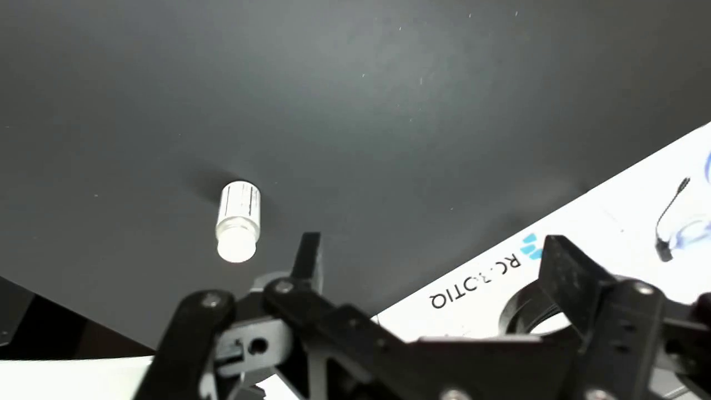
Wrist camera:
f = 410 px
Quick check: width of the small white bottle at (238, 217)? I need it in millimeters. around 48 mm
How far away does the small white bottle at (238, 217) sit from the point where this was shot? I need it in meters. around 0.470 m
